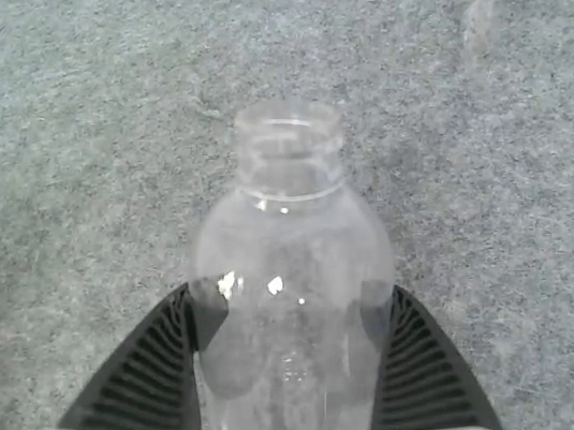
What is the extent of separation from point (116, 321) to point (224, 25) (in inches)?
8.19

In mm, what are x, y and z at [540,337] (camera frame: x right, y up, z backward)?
(111, -54, -207)

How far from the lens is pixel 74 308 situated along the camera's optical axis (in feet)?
0.835

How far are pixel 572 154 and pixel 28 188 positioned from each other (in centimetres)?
30.7

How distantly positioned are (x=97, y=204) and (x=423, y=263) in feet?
0.600

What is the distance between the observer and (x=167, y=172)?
283 mm

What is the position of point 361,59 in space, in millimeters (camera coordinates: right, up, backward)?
(46, 98, -301)

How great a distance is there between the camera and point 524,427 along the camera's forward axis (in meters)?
0.192

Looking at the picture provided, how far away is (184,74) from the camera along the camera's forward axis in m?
0.320

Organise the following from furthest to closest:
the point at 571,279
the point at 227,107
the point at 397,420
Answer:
the point at 227,107
the point at 571,279
the point at 397,420

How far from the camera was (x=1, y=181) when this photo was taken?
0.305m

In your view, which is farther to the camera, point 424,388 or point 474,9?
point 474,9

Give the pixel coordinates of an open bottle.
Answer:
[290,202]

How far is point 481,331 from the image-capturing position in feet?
0.696

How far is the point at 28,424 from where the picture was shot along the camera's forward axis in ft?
0.764

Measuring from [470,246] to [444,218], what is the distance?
0.019 m

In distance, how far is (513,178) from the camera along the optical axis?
0.245 metres

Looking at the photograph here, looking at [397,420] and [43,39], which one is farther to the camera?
[43,39]
